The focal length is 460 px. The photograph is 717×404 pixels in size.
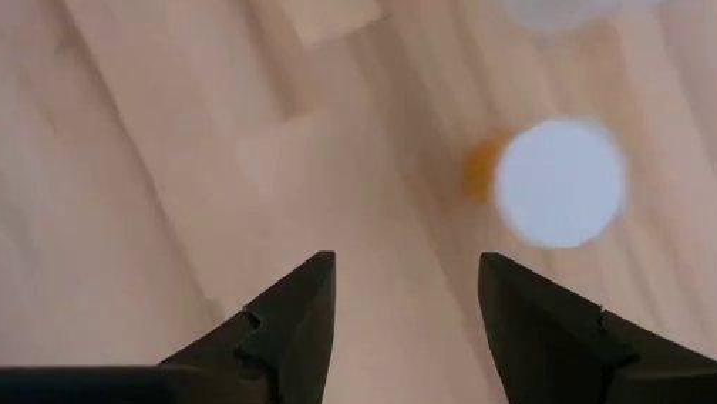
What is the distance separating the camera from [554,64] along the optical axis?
0.703 ft

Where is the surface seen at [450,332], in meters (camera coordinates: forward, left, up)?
(0.231, -0.046, -0.065)

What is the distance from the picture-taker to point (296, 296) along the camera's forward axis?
3.16 inches

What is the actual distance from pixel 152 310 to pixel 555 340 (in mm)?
211

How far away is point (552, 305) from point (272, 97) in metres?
0.17

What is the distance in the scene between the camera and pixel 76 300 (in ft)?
0.76

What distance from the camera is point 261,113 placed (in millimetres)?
220

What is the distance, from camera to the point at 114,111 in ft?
0.72

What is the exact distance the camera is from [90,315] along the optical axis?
0.766 feet

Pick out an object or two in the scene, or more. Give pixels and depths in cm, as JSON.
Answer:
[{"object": "white-capped vial", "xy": [561, 181], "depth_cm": 15.8}]

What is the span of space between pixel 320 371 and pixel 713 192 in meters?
0.23

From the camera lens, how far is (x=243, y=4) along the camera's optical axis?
0.21m

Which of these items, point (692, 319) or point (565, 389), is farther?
point (692, 319)

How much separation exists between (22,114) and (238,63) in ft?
0.35

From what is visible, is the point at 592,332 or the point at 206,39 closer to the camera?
the point at 592,332

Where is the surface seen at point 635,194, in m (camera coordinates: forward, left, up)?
(0.221, -0.136, 0.004)

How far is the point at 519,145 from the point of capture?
6.15 inches
